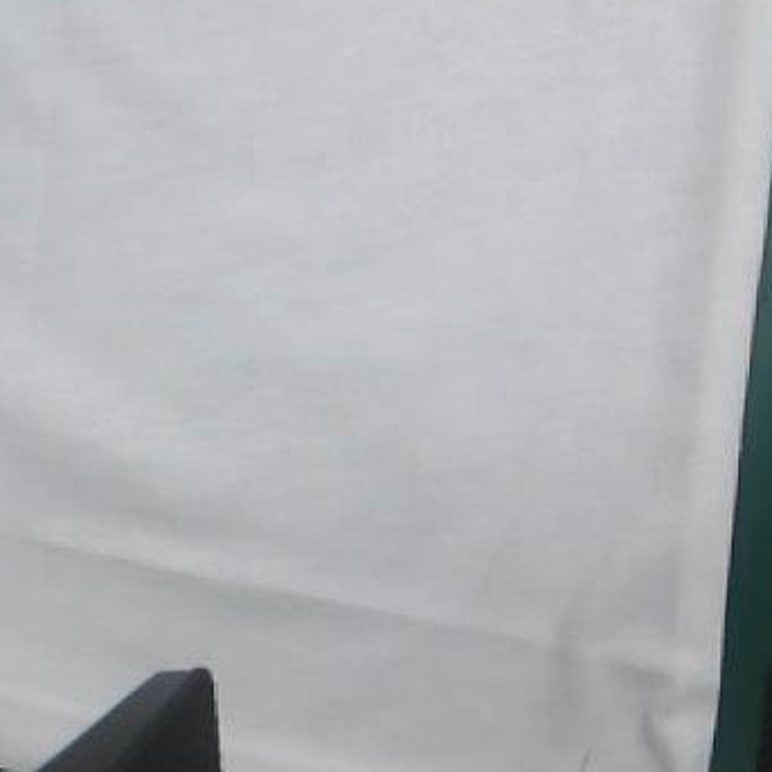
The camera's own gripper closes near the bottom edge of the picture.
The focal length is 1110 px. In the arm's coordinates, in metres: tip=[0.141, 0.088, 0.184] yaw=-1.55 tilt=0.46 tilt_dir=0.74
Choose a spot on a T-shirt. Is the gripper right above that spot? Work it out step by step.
T-shirt: at (273, 329)
Spot straight below the gripper: (634, 607)
Error right in the image ≈ -0.079 m
Error up in the image ≈ 0.057 m
Image right, in the arm's axes = (cos(yaw), sin(yaw)) = (cos(-1.55), sin(-1.55)) = (0.021, -1.000)
Image up, in the arm's axes = (-sin(yaw), cos(yaw)) = (1.000, 0.021)
Move = error right × image right + error up × image up = -0.079 × (0.021, -1.000) + 0.057 × (1.000, 0.021) = (0.055, 0.080) m
Goal = tip + move = (0.141, 0.088) + (0.055, 0.080) = (0.196, 0.168) m
Distance to move = √(0.055² + 0.080²) = 0.097 m
Lined up (within 0.02 m)? 0.097 ≥ 0.02, so no
